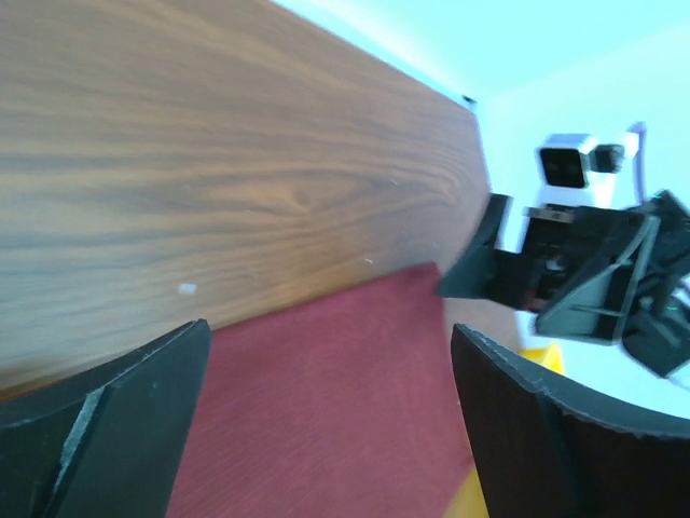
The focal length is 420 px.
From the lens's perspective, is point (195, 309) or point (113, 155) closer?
point (113, 155)

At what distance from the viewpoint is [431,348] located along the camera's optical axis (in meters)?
0.460

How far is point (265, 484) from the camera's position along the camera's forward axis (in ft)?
0.789

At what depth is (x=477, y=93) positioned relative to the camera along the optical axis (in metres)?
0.787

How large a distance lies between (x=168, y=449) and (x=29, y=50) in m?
0.179

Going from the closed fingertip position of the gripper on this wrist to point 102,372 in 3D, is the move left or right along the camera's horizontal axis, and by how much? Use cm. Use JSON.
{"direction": "left", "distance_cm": 4.9}

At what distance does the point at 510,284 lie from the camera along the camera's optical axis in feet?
1.261

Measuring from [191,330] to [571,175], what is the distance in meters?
0.342

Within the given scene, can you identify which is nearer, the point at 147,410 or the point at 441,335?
the point at 147,410

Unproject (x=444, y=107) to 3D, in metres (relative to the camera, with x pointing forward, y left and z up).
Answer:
(0.665, -0.147, 0.246)

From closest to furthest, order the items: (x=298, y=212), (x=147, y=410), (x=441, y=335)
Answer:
1. (x=147, y=410)
2. (x=298, y=212)
3. (x=441, y=335)

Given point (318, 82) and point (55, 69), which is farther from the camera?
point (318, 82)

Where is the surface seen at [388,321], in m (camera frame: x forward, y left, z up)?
(0.392, -0.034, -0.054)

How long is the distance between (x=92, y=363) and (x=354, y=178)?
0.266 m

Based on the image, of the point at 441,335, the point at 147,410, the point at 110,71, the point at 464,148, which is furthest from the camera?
the point at 464,148

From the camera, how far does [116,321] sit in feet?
0.624

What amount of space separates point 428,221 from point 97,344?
40.6 centimetres

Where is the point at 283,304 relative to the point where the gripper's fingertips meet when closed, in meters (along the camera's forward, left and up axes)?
(0.134, 0.038, -0.004)

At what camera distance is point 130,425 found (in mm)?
94

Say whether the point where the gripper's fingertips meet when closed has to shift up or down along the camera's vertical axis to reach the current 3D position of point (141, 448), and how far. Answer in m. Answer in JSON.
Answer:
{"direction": "down", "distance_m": 0.020}

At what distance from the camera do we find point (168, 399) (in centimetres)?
11.4

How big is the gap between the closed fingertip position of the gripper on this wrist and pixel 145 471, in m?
0.068

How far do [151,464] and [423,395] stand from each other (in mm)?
353

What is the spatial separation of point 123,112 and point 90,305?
0.098 m

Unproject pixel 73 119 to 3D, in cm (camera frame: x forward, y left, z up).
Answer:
(18.9, 12.7, 6.5)

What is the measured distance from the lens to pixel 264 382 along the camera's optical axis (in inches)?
9.99

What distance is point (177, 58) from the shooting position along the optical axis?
243mm
